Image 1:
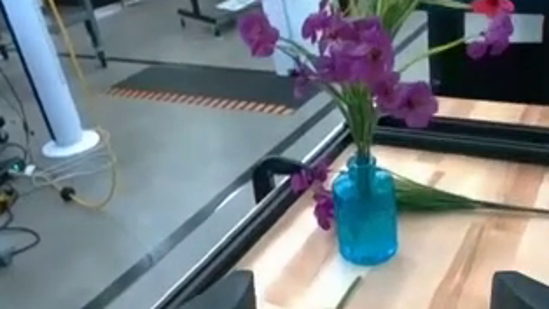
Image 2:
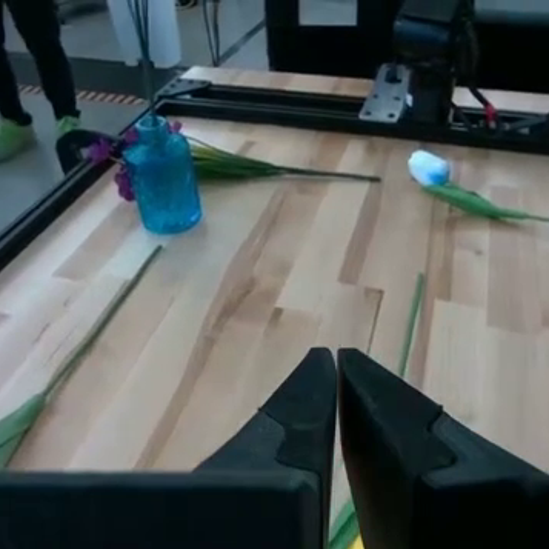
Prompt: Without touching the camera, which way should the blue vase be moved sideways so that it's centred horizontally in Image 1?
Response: left

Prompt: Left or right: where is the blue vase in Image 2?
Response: left

